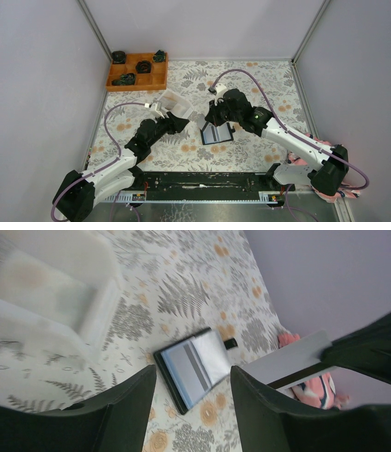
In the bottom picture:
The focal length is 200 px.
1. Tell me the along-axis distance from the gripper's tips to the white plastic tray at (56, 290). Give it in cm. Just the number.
11.4
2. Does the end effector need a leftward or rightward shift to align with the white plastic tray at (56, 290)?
left
